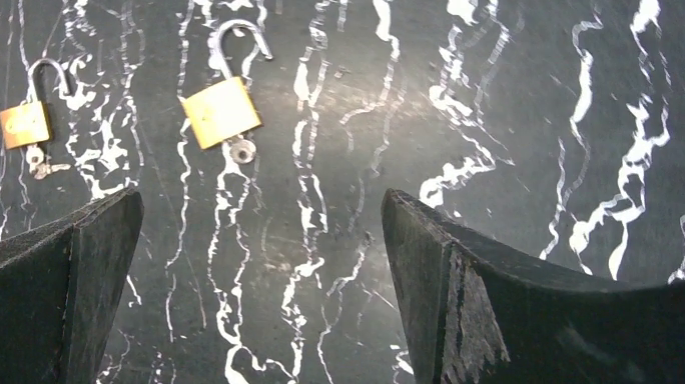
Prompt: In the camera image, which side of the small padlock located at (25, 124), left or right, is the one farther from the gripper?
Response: left

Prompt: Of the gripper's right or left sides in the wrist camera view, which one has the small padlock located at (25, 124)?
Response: left

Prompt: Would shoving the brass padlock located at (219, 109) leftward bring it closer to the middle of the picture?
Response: no

